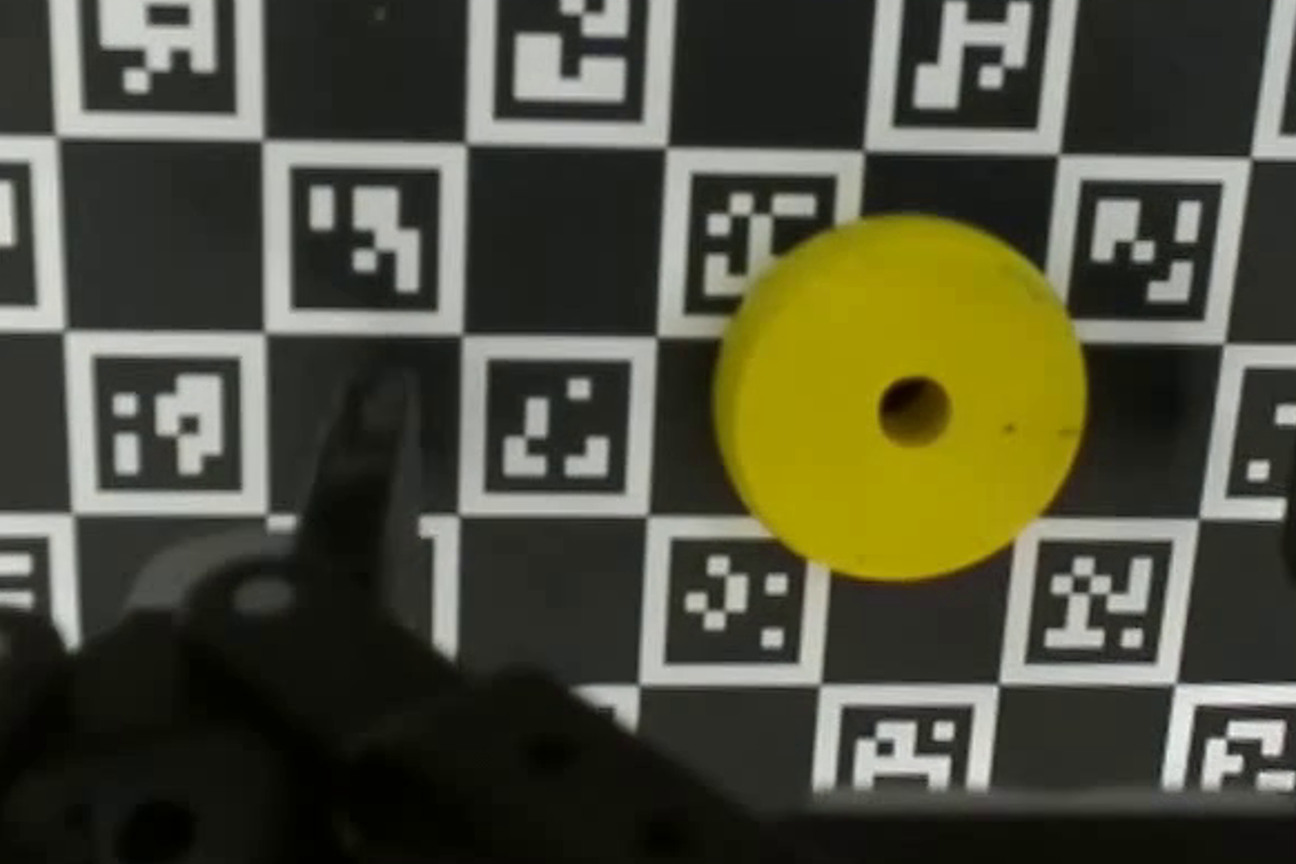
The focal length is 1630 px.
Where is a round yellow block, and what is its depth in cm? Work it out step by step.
Pixel: (896, 368)
Edges: (715, 398), (1085, 398)
Size in the image = 1085 - 715 = 370 px
Physical size ~ 3.6 cm
Depth = focal length * physical size / size in the image = 1630 * 3.6 / 370 = 15.9 cm
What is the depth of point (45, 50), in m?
0.154
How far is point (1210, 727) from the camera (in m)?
0.182
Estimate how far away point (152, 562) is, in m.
0.170
